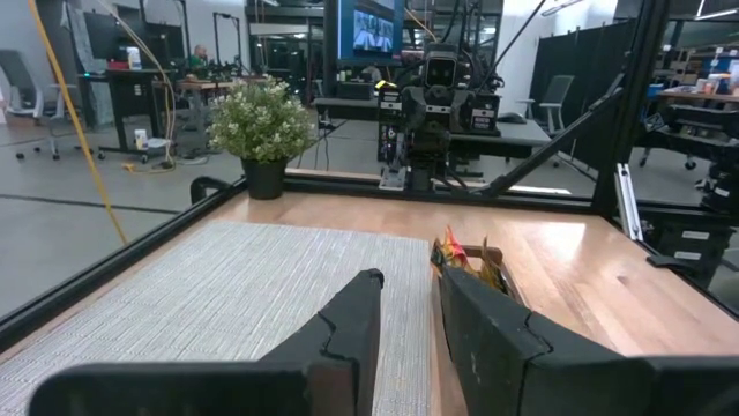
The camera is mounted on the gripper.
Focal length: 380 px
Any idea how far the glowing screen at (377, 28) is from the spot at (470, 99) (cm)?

93.5 cm.

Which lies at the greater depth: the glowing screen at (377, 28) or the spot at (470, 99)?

The glowing screen at (377, 28).

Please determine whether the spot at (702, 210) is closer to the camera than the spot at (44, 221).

Yep.

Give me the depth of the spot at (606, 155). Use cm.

69.3 cm.

